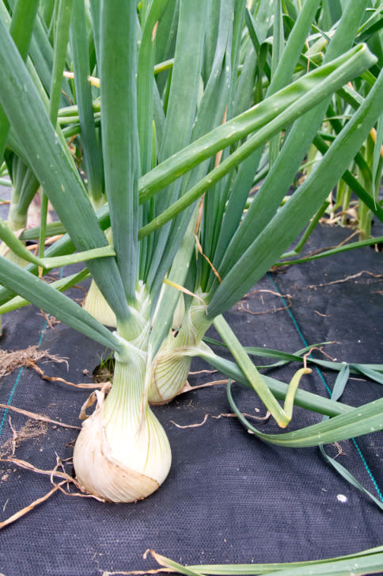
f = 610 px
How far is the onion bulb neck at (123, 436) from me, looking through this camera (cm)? 53.7
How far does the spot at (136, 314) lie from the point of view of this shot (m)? 0.544
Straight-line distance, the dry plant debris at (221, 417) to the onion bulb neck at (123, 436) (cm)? 13.3
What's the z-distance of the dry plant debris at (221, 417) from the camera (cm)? 63.3
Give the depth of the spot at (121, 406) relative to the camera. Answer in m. 0.551
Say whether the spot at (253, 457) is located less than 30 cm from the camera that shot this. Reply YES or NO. NO
